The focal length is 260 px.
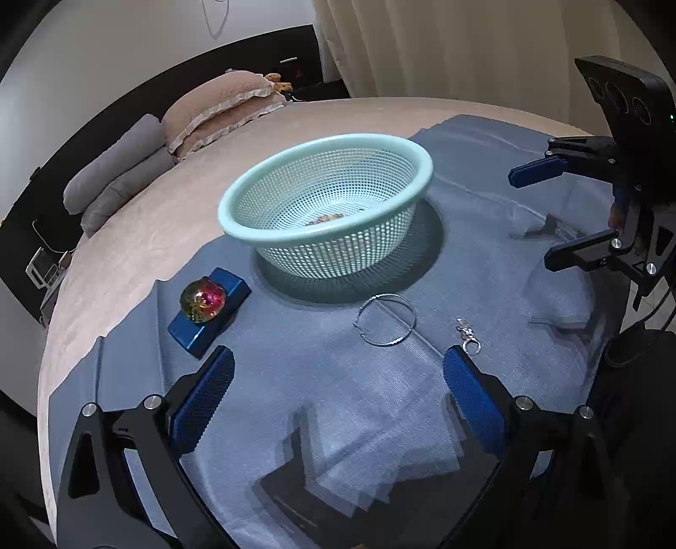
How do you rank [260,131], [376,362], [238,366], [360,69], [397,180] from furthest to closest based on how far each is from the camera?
1. [360,69]
2. [260,131]
3. [397,180]
4. [238,366]
5. [376,362]

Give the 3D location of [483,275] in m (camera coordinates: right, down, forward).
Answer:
(0.127, 0.000, 0.201)

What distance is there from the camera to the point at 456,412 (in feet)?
0.45

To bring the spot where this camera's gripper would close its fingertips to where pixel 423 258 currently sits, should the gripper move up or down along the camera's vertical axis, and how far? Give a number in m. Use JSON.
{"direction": "up", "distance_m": 0.050}

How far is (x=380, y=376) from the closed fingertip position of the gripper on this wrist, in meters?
0.06

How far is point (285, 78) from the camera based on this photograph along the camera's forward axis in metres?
1.40

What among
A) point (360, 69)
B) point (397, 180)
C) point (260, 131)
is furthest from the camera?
point (360, 69)

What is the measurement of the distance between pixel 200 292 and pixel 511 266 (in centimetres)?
28.8

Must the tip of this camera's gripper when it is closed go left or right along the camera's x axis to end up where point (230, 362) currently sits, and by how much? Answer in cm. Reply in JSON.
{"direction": "left", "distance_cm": 4.8}

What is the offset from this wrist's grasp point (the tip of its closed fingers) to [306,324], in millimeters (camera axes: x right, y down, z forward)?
(-25, 7, 82)

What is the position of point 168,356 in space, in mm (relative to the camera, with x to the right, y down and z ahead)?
(-172, 84, 215)

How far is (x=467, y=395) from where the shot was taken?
0.272ft

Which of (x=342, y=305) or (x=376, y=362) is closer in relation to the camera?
(x=376, y=362)

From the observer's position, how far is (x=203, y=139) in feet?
3.47

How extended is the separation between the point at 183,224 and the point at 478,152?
539 mm

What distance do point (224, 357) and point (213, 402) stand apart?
0.83 inches

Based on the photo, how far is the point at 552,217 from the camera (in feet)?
0.72

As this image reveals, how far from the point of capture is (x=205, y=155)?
0.86 metres

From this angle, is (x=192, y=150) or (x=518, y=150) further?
(x=192, y=150)

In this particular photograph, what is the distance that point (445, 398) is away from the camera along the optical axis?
0.14 metres

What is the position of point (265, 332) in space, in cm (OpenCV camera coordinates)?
(-6.2, 5.0, 21.6)

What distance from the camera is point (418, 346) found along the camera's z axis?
0.18 m

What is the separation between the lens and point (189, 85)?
1055mm

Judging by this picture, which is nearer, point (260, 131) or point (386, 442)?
point (386, 442)

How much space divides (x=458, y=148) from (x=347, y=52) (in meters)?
1.42

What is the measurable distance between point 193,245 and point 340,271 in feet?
0.84

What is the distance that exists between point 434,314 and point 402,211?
8.2 cm
